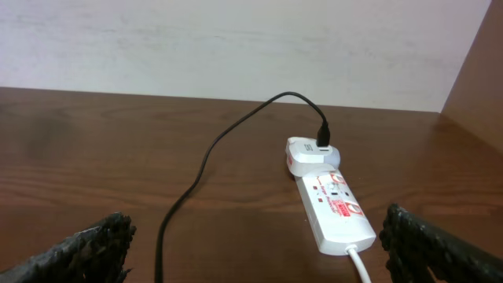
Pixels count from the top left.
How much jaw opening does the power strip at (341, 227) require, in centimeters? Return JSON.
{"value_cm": 6.3}
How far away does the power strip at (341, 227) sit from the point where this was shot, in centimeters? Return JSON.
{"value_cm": 27.5}
